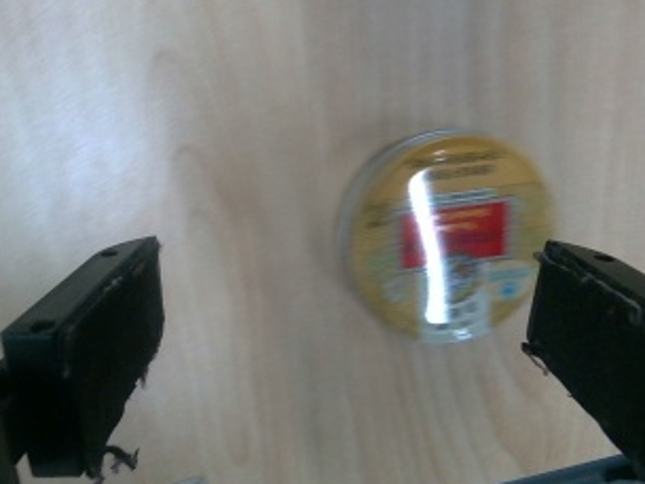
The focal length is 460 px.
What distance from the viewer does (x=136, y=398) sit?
16.7 cm

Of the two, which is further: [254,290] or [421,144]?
[254,290]

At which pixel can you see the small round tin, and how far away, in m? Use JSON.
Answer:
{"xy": [445, 237], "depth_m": 0.148}

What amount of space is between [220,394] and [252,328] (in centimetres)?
3.0

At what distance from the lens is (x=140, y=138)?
0.470 ft

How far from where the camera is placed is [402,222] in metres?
0.14

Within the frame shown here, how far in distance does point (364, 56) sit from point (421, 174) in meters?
0.04

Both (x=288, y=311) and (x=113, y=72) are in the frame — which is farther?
(x=288, y=311)

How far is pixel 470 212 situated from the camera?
147 millimetres

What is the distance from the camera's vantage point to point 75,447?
63mm

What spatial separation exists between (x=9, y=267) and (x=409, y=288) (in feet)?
0.43

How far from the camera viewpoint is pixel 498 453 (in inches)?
8.24

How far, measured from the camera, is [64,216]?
145 millimetres

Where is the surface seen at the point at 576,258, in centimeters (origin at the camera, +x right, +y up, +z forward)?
(4.5, -0.3, 8.4)

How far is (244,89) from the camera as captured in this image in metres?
0.14

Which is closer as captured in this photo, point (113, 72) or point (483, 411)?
point (113, 72)

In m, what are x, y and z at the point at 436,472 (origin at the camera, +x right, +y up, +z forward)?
(0.050, -0.102, 0.205)

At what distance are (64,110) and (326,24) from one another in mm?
86
